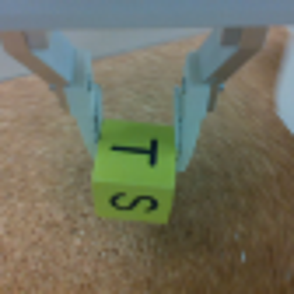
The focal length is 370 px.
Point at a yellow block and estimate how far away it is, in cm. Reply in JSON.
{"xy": [134, 173], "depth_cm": 16.2}
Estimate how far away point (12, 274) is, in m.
0.214
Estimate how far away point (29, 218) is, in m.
0.236
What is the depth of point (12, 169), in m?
0.259
